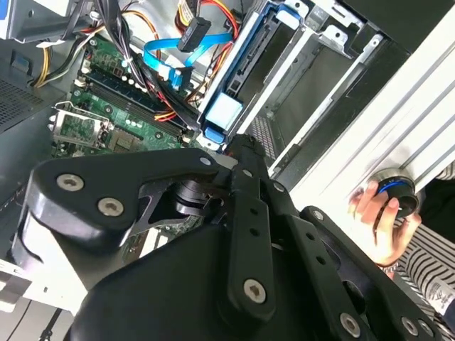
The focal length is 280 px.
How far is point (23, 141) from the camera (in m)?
0.327
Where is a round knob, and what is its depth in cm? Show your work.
Location: (397, 192)
Edge pixels: (387, 167), (404, 217)
Size in pixels = sqrt((404 - 387)^2 + (217 - 167)^2) = 53 px
True size: about 7.8 cm
Distance = focal length * true size / size in pixels = 280 * 7.8 / 53 = 41.2 cm
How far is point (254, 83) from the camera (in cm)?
22.4
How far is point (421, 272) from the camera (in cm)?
64.9
